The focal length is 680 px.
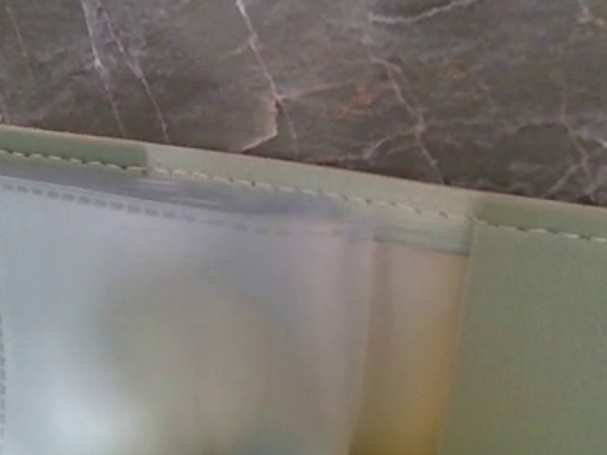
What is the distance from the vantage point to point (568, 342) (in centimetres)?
7.9

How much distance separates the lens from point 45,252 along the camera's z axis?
0.09 m

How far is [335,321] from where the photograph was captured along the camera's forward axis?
0.08m

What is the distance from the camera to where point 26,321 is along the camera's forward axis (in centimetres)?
9.4

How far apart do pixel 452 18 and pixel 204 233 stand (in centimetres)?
3.9

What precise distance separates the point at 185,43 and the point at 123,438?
0.06 metres

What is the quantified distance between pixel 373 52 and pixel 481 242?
26mm

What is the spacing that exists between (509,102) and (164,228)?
44mm

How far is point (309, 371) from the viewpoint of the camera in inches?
3.24

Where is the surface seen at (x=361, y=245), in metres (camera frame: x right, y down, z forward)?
(0.007, 0.002, 0.080)

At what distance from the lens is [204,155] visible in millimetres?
89

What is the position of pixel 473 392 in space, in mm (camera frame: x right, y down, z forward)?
(21, 20, 83)

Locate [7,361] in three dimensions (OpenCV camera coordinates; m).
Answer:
(-0.044, 0.020, 0.097)

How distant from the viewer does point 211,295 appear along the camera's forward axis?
8.4 cm

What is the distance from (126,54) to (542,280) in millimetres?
60

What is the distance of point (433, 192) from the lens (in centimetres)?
8.2

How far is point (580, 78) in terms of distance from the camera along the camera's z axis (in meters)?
0.08
